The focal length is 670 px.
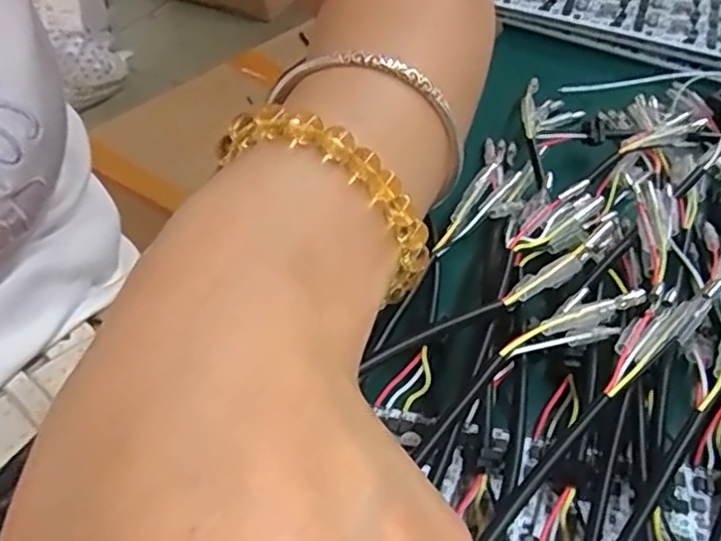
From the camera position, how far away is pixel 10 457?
0.987 feet

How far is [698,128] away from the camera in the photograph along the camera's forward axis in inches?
11.48

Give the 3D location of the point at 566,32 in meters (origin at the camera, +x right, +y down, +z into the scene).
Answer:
(0.122, -0.140, 0.384)

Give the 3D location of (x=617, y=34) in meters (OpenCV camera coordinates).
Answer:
(0.146, -0.134, 0.366)

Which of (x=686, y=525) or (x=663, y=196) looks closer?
(x=686, y=525)

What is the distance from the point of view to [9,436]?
0.30 meters

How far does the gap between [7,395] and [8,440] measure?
0.061ft

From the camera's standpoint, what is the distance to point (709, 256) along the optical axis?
23.9 cm

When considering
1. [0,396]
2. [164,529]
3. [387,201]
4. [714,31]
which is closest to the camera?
[164,529]

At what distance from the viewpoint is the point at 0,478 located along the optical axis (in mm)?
300

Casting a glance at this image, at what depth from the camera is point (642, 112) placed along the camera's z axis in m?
0.32

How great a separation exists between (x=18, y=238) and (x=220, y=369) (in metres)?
0.16

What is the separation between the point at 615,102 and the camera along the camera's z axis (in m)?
0.33

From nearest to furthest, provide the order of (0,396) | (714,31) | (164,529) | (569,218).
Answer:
(164,529) < (569,218) < (0,396) < (714,31)

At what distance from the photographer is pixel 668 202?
24.6 centimetres

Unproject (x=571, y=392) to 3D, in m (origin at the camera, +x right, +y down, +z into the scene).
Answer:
(0.068, 0.039, 0.208)

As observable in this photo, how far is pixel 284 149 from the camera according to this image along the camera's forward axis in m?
0.16

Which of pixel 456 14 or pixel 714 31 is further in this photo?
pixel 714 31

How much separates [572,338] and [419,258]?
0.189 feet

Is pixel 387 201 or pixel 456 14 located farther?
pixel 456 14

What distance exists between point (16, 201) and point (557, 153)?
220 mm

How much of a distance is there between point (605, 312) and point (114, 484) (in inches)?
5.79

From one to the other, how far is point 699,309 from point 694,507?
0.06m
